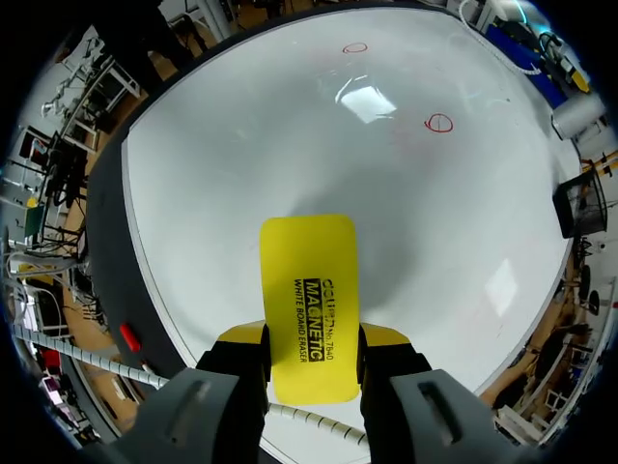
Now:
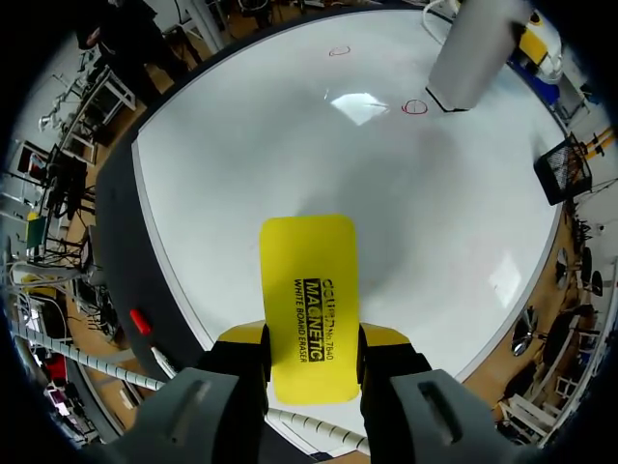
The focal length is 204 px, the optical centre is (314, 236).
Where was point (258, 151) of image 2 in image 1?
[251, 156]
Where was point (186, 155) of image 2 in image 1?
[175, 154]
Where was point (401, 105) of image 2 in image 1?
[419, 114]
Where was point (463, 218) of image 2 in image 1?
[478, 253]
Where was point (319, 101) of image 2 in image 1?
[326, 98]
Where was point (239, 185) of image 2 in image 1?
[228, 195]
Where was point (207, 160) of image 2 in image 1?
[195, 163]
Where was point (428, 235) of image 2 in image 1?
[439, 272]
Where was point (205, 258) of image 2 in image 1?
[187, 275]
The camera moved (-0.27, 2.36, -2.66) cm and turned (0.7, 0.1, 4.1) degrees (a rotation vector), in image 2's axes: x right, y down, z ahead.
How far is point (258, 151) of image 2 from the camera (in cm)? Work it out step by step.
Same point in image 1: (251, 156)
Lens distortion: too large to triangulate
Depth ≈ 19.3 cm
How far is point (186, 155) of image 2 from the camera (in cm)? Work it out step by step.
Same point in image 1: (175, 154)
Lens distortion: too large to triangulate
Depth ≈ 20.6 cm
